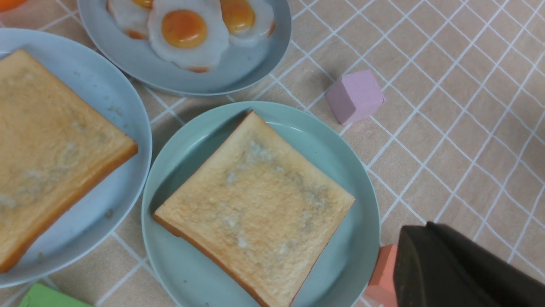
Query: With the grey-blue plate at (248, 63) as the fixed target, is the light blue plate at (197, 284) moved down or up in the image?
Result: Up.
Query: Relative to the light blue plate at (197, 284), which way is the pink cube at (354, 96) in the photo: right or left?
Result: Right.
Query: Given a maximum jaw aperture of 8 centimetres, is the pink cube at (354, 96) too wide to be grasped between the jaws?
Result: No.
